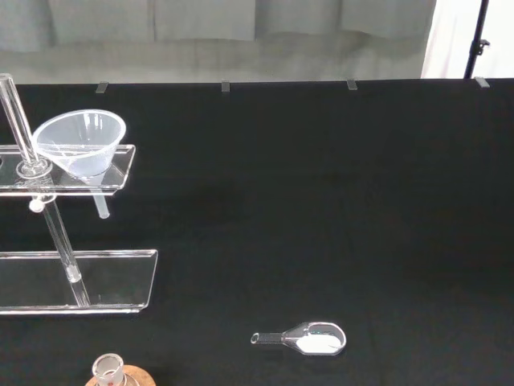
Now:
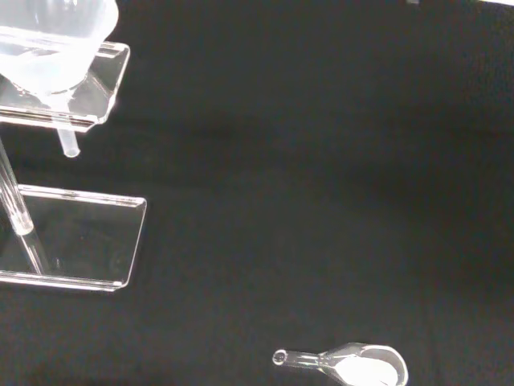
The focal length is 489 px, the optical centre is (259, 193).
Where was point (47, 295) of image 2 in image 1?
[94, 318]
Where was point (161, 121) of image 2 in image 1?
[165, 198]
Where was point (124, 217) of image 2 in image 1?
[142, 264]
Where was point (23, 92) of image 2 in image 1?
[74, 177]
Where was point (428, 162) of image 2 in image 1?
[362, 201]
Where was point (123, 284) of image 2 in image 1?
[144, 305]
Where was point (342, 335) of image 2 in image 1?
[300, 322]
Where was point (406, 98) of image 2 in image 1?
[345, 159]
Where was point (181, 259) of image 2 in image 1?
[184, 286]
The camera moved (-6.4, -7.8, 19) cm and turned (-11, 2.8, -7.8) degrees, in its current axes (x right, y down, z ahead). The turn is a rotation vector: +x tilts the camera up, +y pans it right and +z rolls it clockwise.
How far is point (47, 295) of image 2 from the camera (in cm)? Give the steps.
Same point in image 1: (94, 318)
Lens distortion: small
With the camera's turn undone = (94, 318) rotated by (11, -2.8, 7.8) degrees = (62, 198)
Shift in y = 198 - 295 = -97 px
Pixels from centre = 198 - 193 = 5 px
Depth = (focal length * move down - pixels from centre * move ahead) / shift = (489 * (-7.8) - 5 * 19) / (-97) = (-3814.2 - 95) / (-97) = -3909.2 / (-97) = 40.3 cm
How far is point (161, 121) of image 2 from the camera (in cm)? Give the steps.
Same point in image 1: (165, 198)
Lens distortion: small
With the camera's turn undone = (165, 198) rotated by (11, -2.8, 7.8) degrees = (145, 88)
Shift in y = 88 - 121 = -33 px
Pixels from centre = 88 - 193 = -105 px
Depth = (focal length * move down - pixels from centre * move ahead) / shift = (489 * (-7.8) - (-105) * 19) / (-33) = (-3814.2 - (-1995)) / (-33) = -1819.2 / (-33) = 55.1 cm
